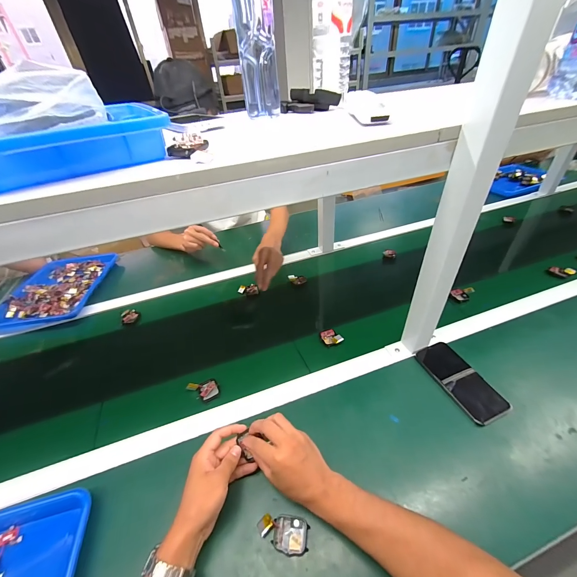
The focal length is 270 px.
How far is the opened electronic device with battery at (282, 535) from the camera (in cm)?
37.3
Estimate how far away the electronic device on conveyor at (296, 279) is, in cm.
79.2
